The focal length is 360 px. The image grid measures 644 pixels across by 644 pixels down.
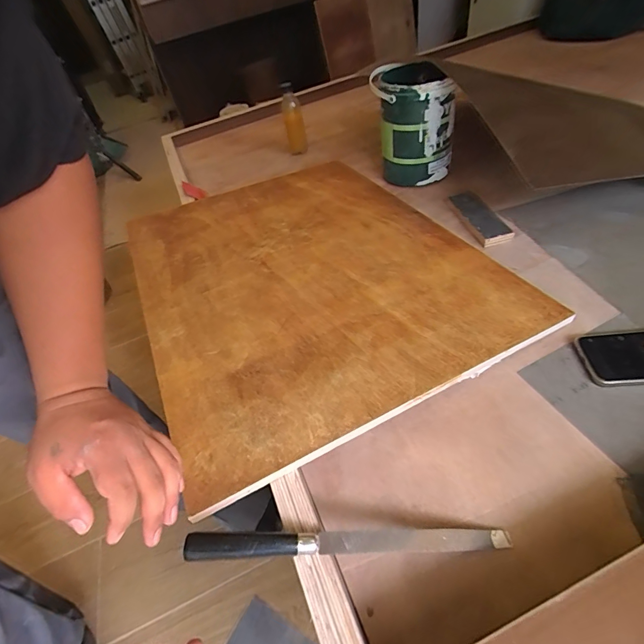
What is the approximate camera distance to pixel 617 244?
0.654 meters

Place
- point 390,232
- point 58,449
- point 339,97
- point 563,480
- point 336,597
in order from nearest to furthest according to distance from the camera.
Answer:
point 58,449
point 336,597
point 563,480
point 390,232
point 339,97

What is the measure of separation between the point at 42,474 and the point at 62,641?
1.675ft

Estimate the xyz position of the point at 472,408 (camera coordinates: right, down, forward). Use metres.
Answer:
(0.197, 0.113, 0.472)

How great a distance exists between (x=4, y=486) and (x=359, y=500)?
983mm

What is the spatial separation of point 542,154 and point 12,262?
0.854m

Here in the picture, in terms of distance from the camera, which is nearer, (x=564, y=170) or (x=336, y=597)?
(x=336, y=597)

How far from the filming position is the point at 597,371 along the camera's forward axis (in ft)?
1.570

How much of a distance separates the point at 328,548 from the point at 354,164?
938 mm

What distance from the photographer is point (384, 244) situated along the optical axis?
0.694 meters

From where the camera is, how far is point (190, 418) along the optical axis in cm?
46.7

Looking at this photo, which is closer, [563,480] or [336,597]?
[336,597]

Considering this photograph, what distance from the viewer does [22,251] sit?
0.982 ft

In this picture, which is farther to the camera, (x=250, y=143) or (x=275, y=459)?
(x=250, y=143)

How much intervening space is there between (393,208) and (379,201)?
0.046 meters

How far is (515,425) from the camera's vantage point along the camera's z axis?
0.453m

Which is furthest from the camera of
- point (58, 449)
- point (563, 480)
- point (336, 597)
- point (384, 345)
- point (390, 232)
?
point (390, 232)

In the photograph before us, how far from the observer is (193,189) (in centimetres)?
98.6

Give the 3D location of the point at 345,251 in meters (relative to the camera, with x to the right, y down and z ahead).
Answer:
(0.045, -0.138, 0.699)

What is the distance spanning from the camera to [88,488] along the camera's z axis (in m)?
0.884

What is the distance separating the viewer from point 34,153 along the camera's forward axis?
260mm

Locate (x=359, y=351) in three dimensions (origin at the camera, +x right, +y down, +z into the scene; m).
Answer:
(0.054, 0.043, 0.515)

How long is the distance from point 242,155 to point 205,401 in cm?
102.4
